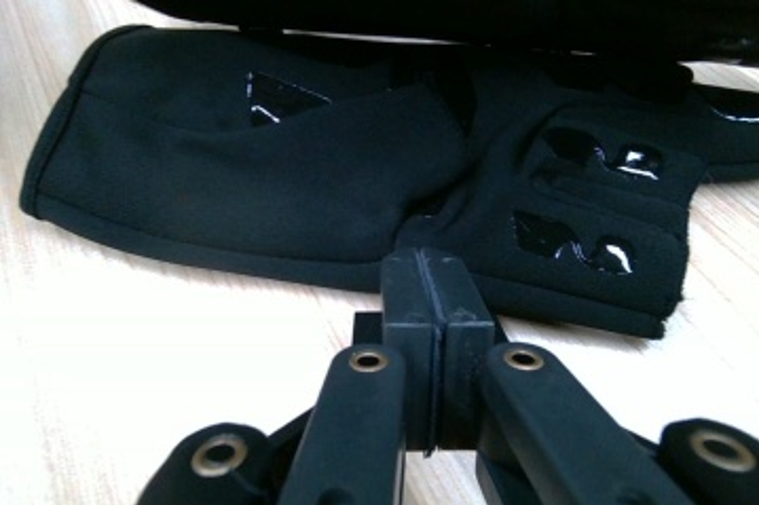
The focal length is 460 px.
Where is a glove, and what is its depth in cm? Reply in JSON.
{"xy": [267, 155], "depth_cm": 12.2}
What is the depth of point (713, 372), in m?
0.110
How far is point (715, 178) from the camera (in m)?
0.134
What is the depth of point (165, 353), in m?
0.120
